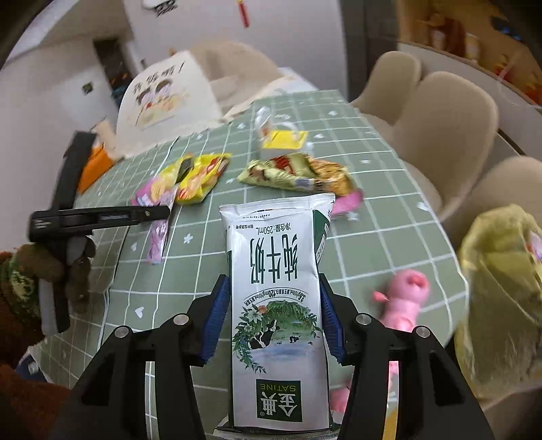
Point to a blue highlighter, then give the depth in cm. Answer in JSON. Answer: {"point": null, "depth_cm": null}
What's the spatial distance between the spot at (x=388, y=160) and the spot at (x=288, y=237) in cm? Answer in JSON. Answer: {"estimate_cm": 24.6}
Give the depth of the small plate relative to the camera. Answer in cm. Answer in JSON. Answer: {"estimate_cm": null}
